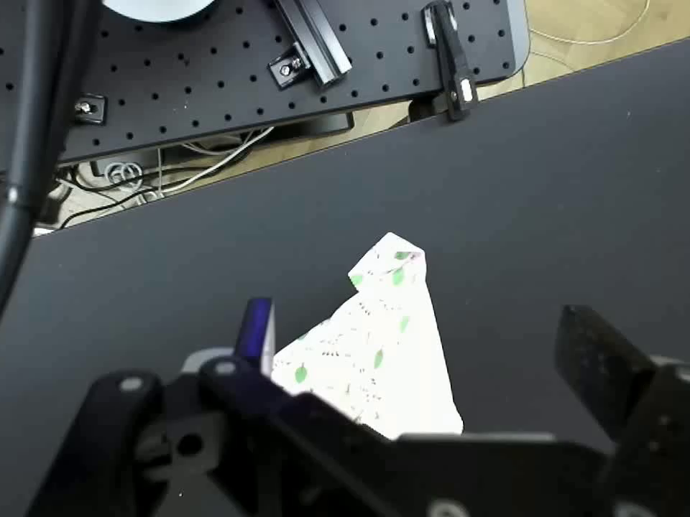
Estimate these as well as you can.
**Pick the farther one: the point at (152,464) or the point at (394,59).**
The point at (394,59).

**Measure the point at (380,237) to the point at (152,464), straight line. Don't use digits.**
Forty-three centimetres.

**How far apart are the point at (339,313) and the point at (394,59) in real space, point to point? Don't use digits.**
Twenty-four centimetres.

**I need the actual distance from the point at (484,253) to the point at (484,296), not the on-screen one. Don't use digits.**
Four centimetres.

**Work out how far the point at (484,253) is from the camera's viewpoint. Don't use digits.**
Fifty-four centimetres.

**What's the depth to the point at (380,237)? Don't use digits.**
Fifty-two centimetres.

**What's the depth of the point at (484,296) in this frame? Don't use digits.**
Fifty-five centimetres.

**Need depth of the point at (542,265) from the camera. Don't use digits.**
Fifty-five centimetres.

